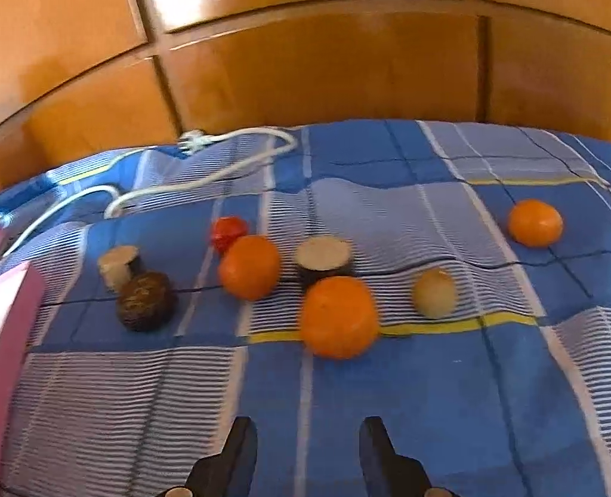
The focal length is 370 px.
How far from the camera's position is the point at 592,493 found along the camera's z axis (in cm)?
8.7

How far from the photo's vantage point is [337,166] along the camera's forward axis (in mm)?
328

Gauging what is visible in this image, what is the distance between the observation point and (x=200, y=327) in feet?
0.679

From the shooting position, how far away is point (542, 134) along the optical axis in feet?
1.218

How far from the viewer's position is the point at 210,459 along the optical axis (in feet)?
0.272

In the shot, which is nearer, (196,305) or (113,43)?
(196,305)

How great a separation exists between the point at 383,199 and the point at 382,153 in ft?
0.280

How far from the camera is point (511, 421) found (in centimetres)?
12.8

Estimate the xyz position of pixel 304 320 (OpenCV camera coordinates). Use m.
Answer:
(0.000, 0.034, 0.171)

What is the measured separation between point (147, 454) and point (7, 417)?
0.394ft

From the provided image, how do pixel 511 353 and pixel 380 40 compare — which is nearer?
pixel 511 353

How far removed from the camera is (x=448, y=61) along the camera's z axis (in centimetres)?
38.5

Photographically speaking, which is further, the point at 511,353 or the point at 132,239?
the point at 132,239

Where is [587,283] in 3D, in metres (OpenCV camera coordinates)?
(0.177, 0.011, 0.181)

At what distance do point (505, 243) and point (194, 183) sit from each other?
0.781 feet

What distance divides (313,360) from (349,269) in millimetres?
54

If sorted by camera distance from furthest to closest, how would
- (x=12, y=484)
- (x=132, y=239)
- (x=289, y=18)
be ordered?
(x=289, y=18) > (x=132, y=239) > (x=12, y=484)

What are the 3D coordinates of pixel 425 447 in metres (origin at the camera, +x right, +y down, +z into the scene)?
(0.050, 0.079, 0.128)

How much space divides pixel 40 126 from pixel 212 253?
1.327 ft

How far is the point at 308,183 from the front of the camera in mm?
306

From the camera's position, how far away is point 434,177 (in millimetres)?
303

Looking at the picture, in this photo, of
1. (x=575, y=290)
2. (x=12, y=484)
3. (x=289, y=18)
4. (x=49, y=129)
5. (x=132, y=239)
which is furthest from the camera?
(x=49, y=129)

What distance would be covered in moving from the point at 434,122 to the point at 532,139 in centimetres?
12.0
